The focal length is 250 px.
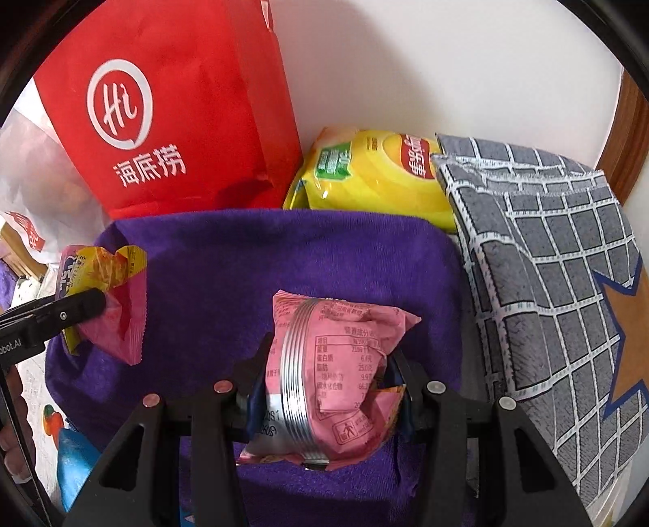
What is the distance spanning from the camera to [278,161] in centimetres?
17.4

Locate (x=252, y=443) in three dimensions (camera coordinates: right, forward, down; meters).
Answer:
(-0.029, 0.074, 0.062)

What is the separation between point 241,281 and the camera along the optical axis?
183 mm

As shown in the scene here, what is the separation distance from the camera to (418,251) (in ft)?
0.502

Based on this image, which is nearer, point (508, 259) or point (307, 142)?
point (508, 259)

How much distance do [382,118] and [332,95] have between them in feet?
0.191

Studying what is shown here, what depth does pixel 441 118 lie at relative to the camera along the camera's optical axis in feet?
0.700

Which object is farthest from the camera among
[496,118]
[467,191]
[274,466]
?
[496,118]

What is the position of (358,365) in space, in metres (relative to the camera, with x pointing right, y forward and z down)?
(0.010, 0.081, 0.031)

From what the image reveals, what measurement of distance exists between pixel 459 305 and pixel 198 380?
174 millimetres

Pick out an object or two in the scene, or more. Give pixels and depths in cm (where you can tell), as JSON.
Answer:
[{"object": "grey grid-patterned cloth", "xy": [548, 264]}, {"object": "yellow chip bag", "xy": [373, 174], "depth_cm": 18.3}]

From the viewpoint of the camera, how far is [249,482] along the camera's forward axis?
0.342ft

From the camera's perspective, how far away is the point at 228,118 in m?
0.122

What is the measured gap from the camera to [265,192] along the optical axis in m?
0.178

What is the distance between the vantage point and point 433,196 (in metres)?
0.179

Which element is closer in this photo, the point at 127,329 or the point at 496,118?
the point at 127,329

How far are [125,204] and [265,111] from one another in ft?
0.599

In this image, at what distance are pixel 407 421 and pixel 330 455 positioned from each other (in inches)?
1.14
